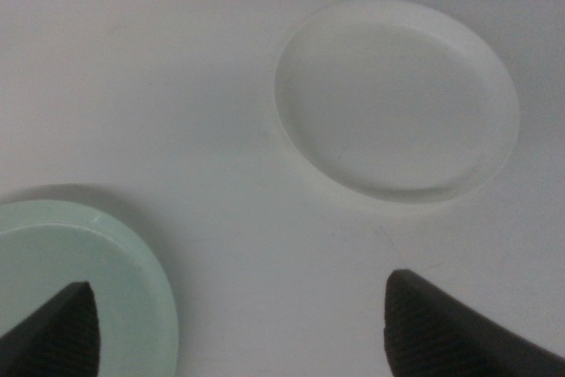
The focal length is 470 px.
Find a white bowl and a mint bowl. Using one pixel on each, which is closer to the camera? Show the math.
White bowl: at (398, 100), depth ≈ 38.2 cm
Mint bowl: at (21, 283), depth ≈ 31.6 cm
Compare the depths: 31.6 < 38.2
Closer to the camera: mint bowl
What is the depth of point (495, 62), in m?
0.394
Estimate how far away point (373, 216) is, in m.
0.341
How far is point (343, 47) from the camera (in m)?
0.405
